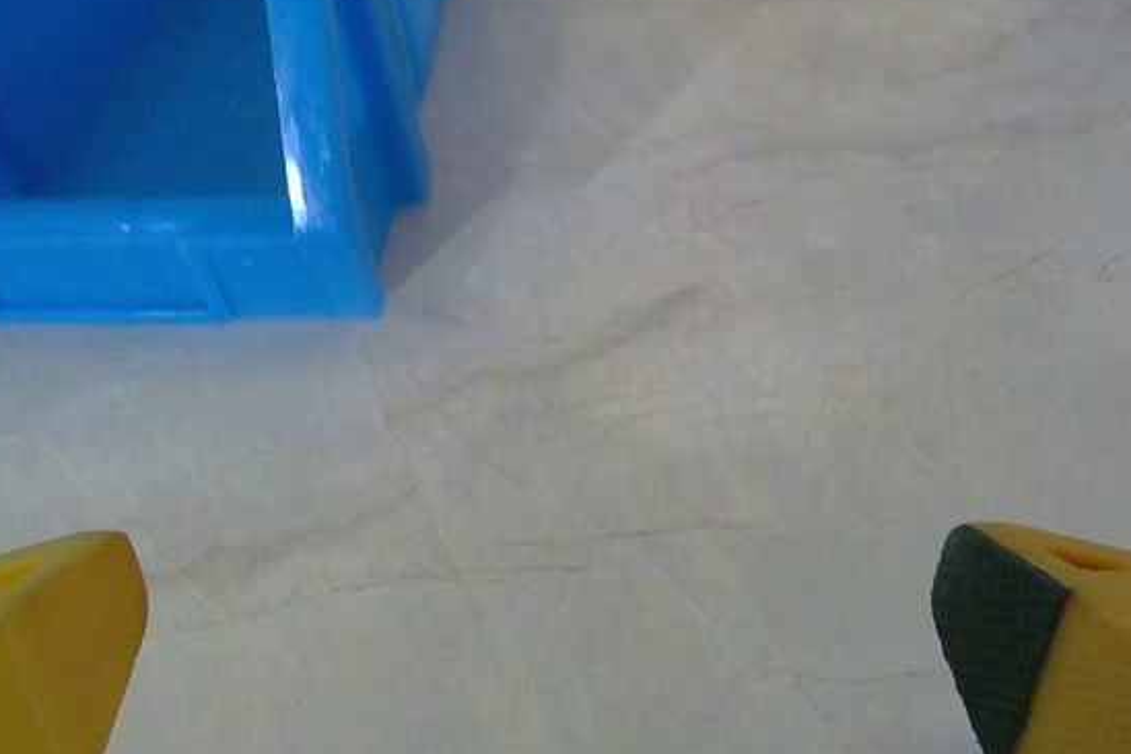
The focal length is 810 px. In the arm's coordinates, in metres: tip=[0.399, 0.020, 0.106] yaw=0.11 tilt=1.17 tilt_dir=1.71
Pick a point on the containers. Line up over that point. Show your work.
Containers: pixel (320, 81)
Where the gripper would land: (575, 741)
Offset right in the image ~ -0.046 m
Offset up in the image ~ 0.107 m
Image right, in the arm's axes = (cos(yaw), sin(yaw)) = (cos(0.11), sin(0.11)) = (0.994, 0.110)
Image up, in the arm's axes = (-sin(yaw), cos(yaw)) = (-0.110, 0.994)
Move = offset right * image right + offset up * image up = -0.046 * (0.994, 0.110) + 0.107 * (-0.110, 0.994) = (-0.057, 0.101) m
Target = tip + move = (0.399, 0.020) + (-0.057, 0.101) = (0.342, 0.121) m
Distance to move = sqrt((-0.057)**2 + 0.101**2) = 0.116 m
Already lined up (within 0.02 m)? 0.116 >= 0.02, so no
